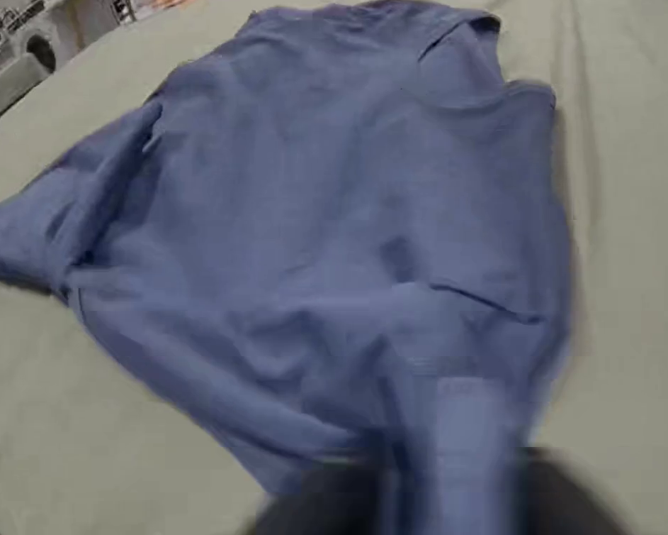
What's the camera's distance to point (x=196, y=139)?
0.264 metres
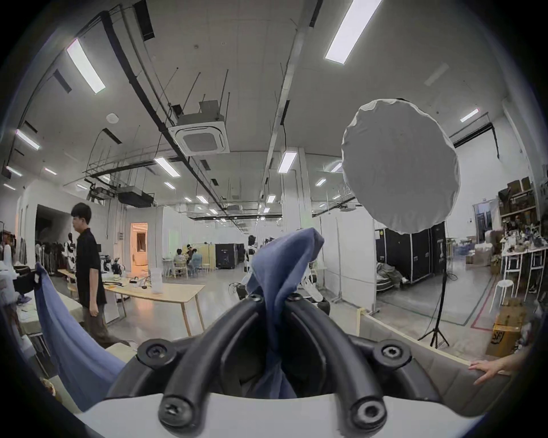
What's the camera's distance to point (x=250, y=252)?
3.640 metres
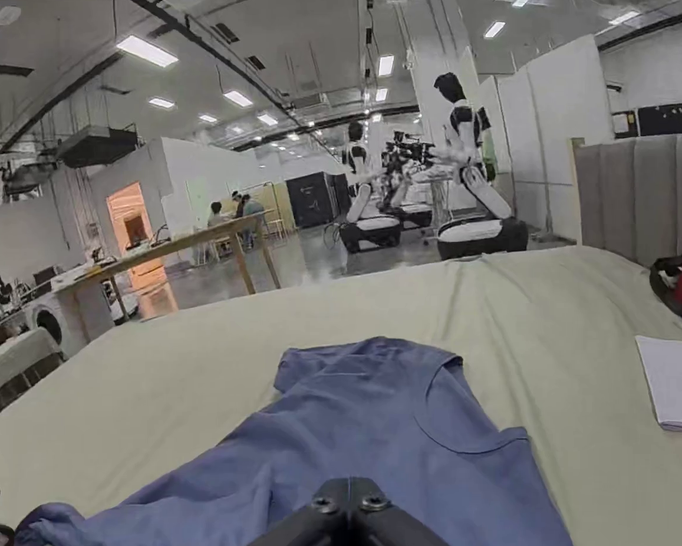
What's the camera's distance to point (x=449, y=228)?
2.525 metres
